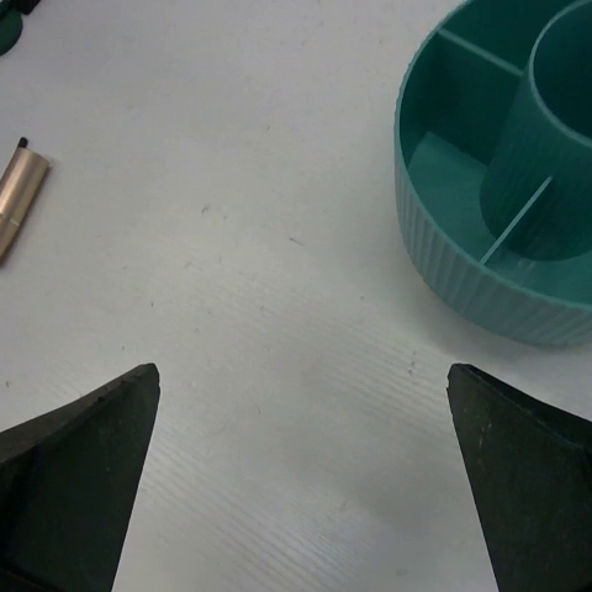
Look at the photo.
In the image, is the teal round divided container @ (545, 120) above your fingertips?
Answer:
yes
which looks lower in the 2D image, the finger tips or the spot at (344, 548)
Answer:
the spot at (344, 548)
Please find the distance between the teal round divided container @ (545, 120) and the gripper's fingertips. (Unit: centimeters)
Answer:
11.0 cm
